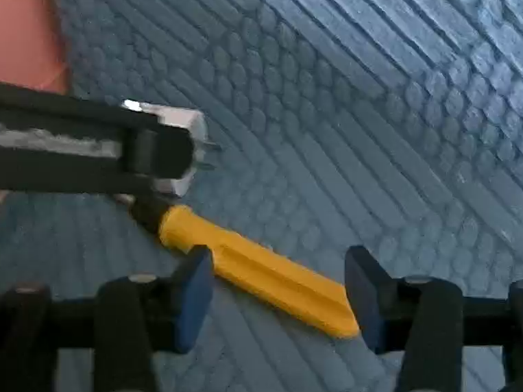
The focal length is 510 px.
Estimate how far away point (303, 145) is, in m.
0.248
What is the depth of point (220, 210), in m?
0.232
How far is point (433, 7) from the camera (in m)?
0.176
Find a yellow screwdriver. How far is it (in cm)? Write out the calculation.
Location: (263, 271)
Opposite edges: (230, 281), (250, 240)
Span in pixels = sqrt((250 - 230)^2 + (281 - 240)^2) = 46 px
Real span ≈ 1.9 cm
Depth = focal length * real span / span in pixels = 510 * 1.9 / 46 = 21.1 cm
